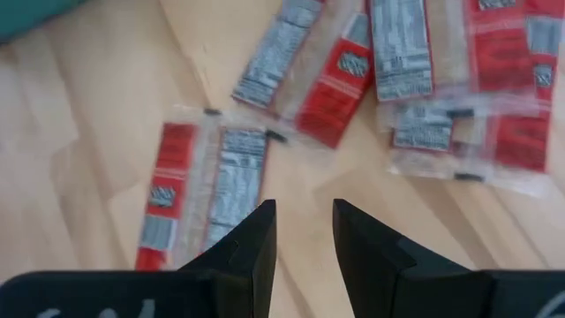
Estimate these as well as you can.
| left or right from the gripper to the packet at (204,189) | Left. |
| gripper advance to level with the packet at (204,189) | 0.128 m. |
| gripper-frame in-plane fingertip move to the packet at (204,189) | Left: 0.077 m, down: 0.055 m. |
